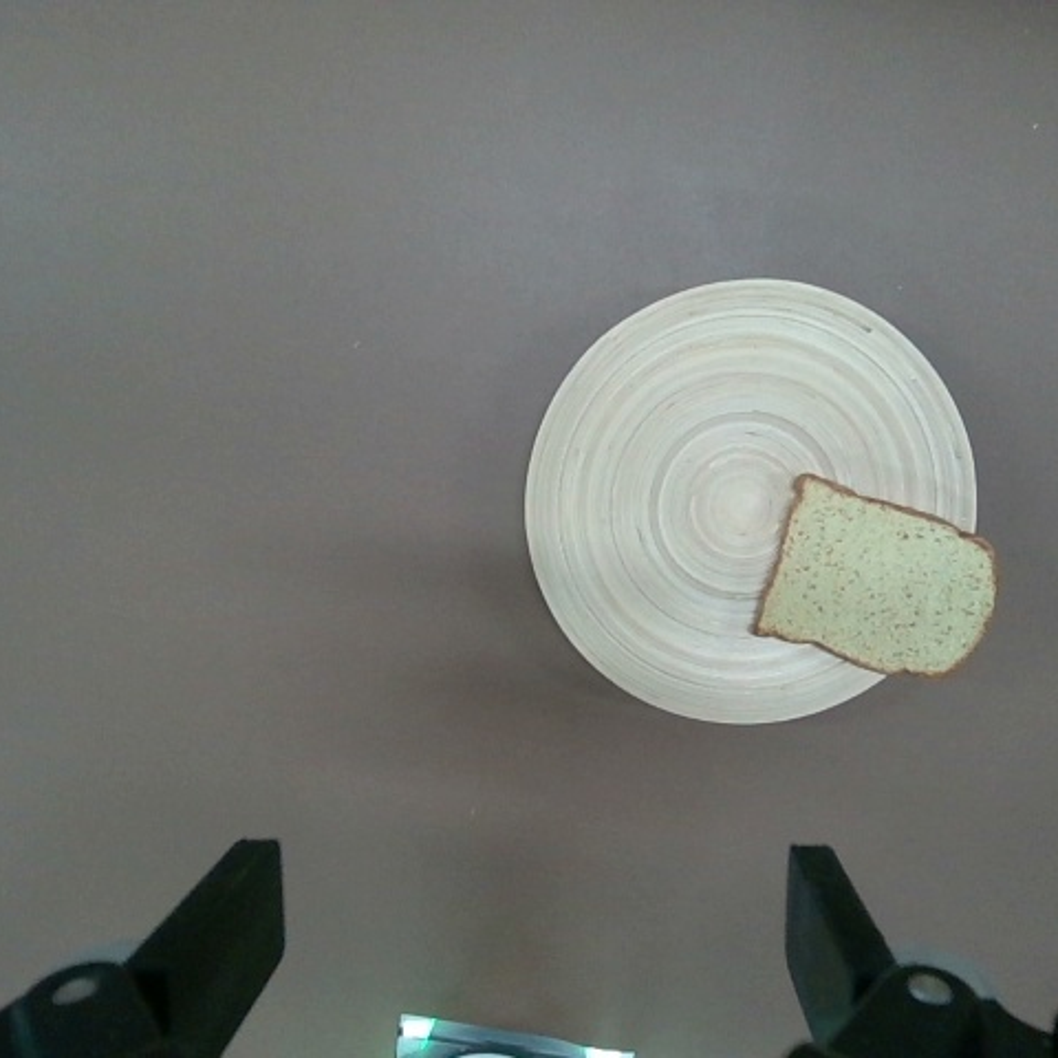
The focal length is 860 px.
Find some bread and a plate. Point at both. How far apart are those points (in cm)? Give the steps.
Bread: pixel (878, 580), depth ≈ 55.9 cm
Plate: pixel (686, 530), depth ≈ 59.7 cm
Difference in the image plane ≈ 12.6 cm
Depth difference = 59.7 − 55.9 = 3.8 cm
Straight-line distance = √(difference in the image plane² + depth difference²) = √(12.6² + 3.8²) = 13.2 cm
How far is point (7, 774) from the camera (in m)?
0.671
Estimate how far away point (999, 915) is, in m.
0.648
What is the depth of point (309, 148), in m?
0.573
